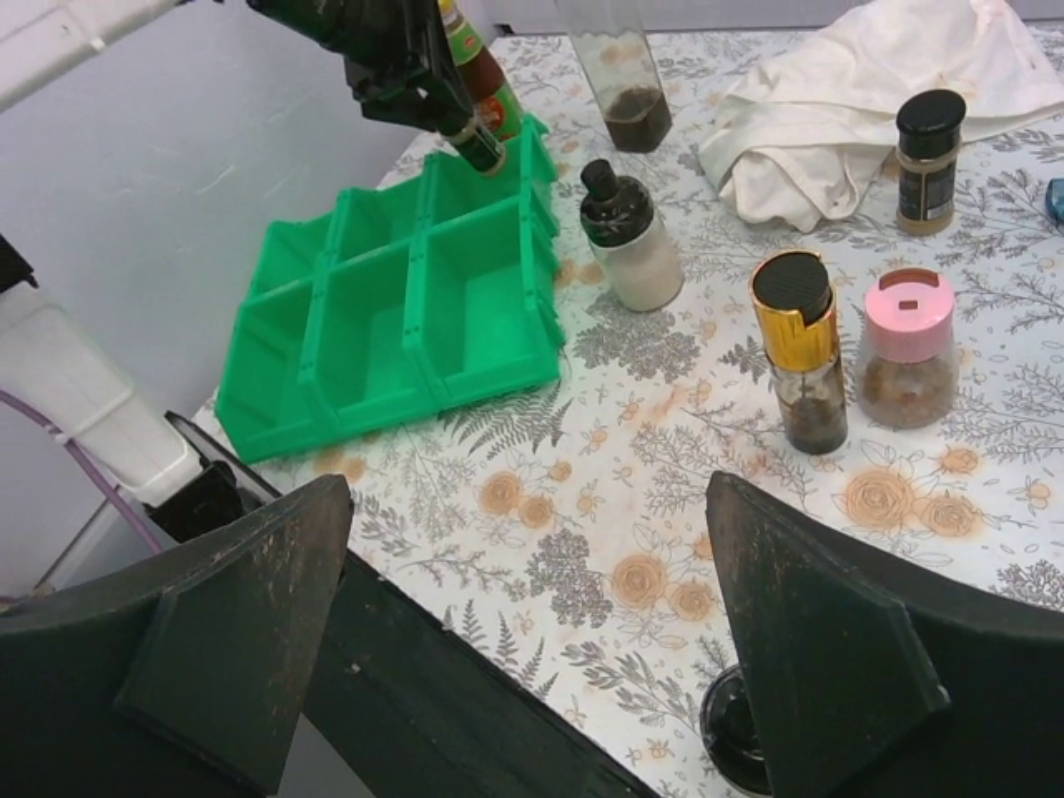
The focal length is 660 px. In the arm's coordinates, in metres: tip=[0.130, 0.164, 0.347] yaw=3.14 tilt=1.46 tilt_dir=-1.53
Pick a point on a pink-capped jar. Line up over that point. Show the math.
Pink-capped jar: pixel (906, 373)
Spot straight below the gripper: (760, 705)
Error right in the picture ≈ 0.130 m
Error up in the picture ≈ 0.171 m
Picture right, in the arm's axes = (cos(yaw), sin(yaw)) = (cos(3.14), sin(3.14)) = (-1.000, 0.002)
Picture up, in the arm's axes = (-sin(yaw), cos(yaw)) = (-0.002, -1.000)
Move = error right × picture right + error up × picture up = 0.130 × (-1.000, 0.002) + 0.171 × (-0.002, -1.000) = (-0.130, -0.171) m
Goal = tip + move = (0.130, 0.164) + (-0.130, -0.171) = (0.000, -0.007) m
Distance to move = √((-0.130)² + (-0.171)²) = 0.215 m
Lined up before the move (within 0.02 m)? 0.215 ≥ 0.02, so no
